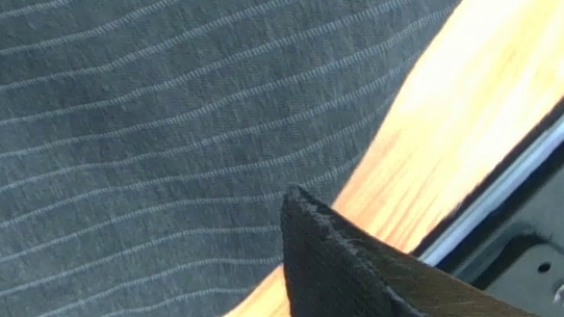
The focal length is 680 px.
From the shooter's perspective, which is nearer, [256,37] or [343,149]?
[256,37]

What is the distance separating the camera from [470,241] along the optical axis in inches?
12.91

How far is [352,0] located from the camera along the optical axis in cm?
24.8

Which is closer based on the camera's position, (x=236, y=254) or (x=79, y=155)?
(x=79, y=155)

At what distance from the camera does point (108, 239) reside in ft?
0.890

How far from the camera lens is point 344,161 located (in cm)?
28.5

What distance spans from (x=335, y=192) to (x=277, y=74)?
0.206 ft

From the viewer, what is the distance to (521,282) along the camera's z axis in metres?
0.334

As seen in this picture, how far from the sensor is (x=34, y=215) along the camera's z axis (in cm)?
25.4

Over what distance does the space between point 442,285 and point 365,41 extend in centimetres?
17.1

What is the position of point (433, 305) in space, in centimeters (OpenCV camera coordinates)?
(1.8, 1.8, 9.0)

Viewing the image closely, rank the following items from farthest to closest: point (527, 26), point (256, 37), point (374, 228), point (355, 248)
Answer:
point (374, 228) > point (527, 26) > point (256, 37) > point (355, 248)

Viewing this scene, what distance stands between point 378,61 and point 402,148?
0.042m

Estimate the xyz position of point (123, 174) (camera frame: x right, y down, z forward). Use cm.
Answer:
(-6.2, 0.6, 25.7)

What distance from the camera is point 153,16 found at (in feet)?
0.738

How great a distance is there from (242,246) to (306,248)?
167mm

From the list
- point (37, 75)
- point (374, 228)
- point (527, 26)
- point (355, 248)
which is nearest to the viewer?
point (355, 248)

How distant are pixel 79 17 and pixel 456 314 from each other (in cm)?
16.7

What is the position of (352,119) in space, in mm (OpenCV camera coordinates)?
(26, -16, 275)

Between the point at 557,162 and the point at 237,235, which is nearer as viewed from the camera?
the point at 237,235

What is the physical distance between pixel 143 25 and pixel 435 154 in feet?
0.448

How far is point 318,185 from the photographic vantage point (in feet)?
0.942

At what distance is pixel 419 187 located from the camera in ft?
0.995
